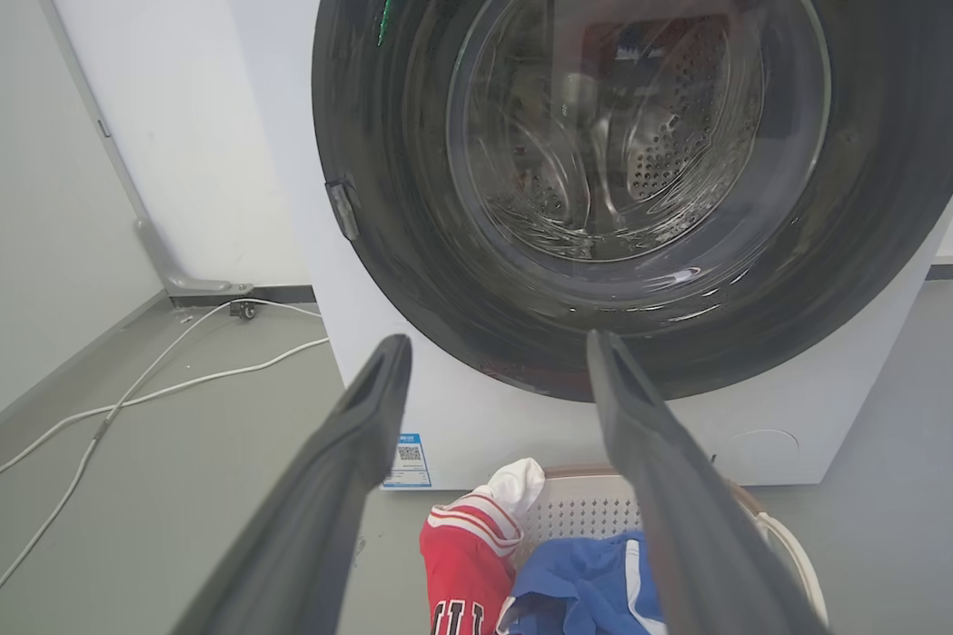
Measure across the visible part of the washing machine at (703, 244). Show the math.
Real size ~ 59.7 cm
Edges: (302, 244), (938, 244)
Apparent size = 938 - 302 = 636 px
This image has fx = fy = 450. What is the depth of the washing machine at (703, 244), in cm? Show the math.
Depth = focal length * real size / apparent size = 450 * 59.7 / 636 = 42.2 cm
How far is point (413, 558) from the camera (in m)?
0.57
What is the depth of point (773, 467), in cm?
58.0
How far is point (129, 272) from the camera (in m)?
1.00
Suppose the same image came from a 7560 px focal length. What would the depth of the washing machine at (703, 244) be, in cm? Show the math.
Depth = focal length * real size / apparent size = 7560 * 59.7 / 636 = 709.6 cm
